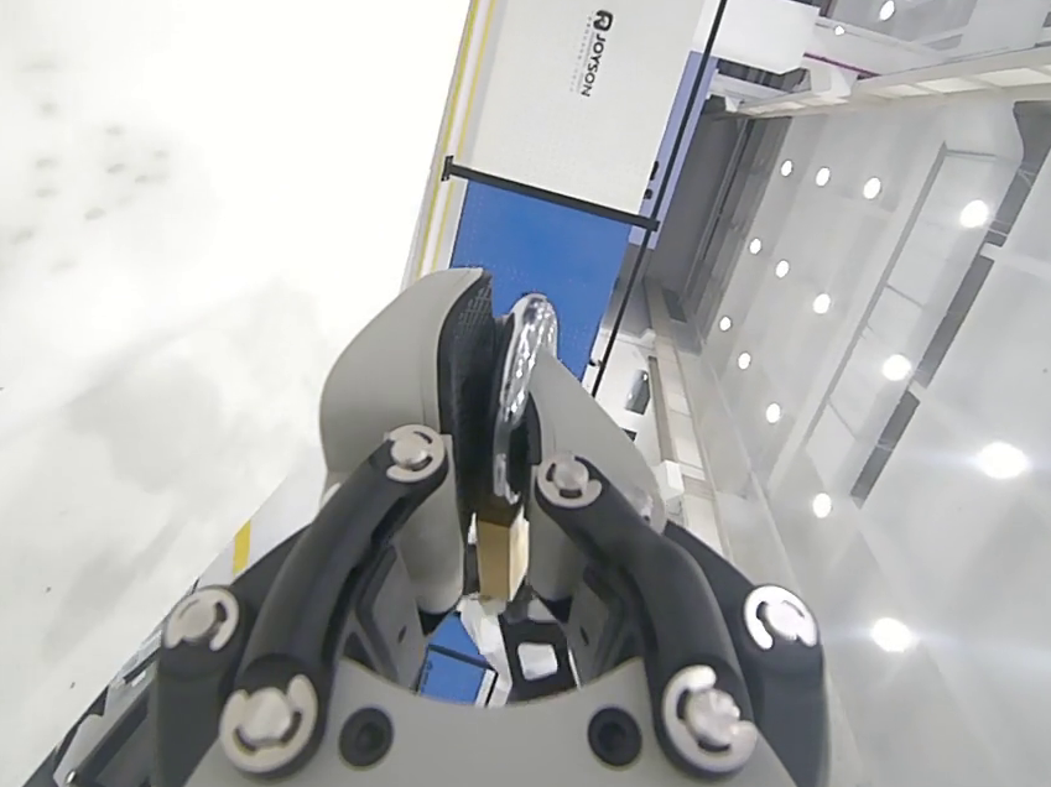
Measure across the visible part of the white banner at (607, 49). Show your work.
True span ≈ 103.8 cm
Edges: (494, 21), (682, 68)
Span in pixels = √((682 − 494)² + (68 − 21)²) = 194 px
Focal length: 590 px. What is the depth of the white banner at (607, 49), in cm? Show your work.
Depth = focal length × true span ÷ span in pixels = 590 × 103.8 ÷ 194 = 315.7 cm
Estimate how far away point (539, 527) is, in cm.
9.1
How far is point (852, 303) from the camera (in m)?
5.22
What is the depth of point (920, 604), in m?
3.92
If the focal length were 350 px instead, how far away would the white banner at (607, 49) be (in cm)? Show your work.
Depth = focal length × true span ÷ span in pixels = 350 × 103.8 ÷ 194 = 187.3 cm
